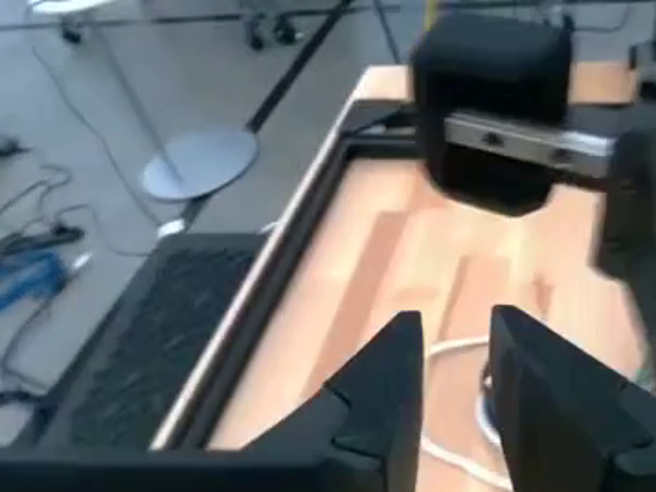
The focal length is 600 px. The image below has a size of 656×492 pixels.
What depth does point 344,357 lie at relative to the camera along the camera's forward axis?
0.45m

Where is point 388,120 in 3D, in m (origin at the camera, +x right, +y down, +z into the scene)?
(0.065, -0.132, 0.619)

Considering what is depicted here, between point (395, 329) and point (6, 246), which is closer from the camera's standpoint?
point (395, 329)

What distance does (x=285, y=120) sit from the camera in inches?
82.67

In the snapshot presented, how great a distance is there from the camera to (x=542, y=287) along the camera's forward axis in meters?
0.44

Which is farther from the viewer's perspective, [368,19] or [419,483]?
[368,19]

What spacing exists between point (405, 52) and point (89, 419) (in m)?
1.87

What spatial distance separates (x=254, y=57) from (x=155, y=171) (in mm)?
753

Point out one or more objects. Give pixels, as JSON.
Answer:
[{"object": "thin white cord", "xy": [443, 452]}]

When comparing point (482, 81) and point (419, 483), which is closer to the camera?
point (482, 81)

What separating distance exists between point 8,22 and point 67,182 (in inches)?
65.85

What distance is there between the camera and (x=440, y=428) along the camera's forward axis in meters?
0.39

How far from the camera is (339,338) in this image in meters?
0.47

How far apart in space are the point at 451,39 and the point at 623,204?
0.06 m

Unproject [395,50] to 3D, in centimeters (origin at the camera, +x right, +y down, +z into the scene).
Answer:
(26.6, -75.1, 225.3)

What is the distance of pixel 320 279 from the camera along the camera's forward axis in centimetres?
51.6

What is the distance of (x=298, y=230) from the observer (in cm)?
54.9

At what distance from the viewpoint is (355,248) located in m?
0.53
